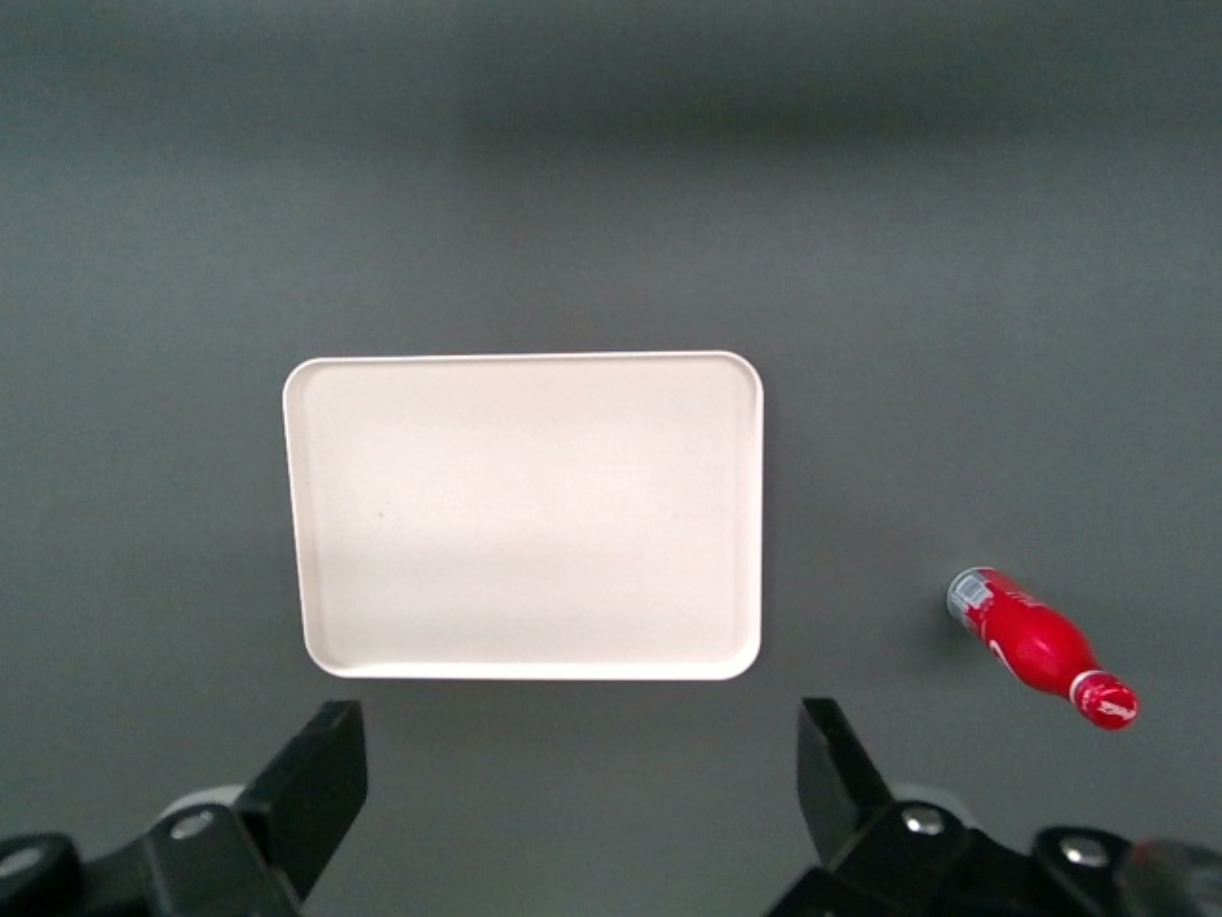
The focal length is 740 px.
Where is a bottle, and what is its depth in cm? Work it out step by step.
Pixel: (1041, 648)
Opposite edges: (1018, 679), (1068, 621)
Apparent size = √((1068 - 1018)² + (679 - 621)²) = 77 px
True size ≈ 5.0 cm
Depth = focal length · true size / apparent size = 740 · 5.0 / 77 = 48.1 cm
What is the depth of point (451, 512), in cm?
59.5
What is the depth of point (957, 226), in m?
0.549
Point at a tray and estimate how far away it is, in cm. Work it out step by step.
Pixel: (526, 518)
Opposite edges: (293, 515), (760, 515)
Apparent size = 760 - 293 = 467 px
True size ≈ 38.0 cm
Depth = focal length · true size / apparent size = 740 · 38.0 / 467 = 60.2 cm
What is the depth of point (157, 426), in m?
0.594
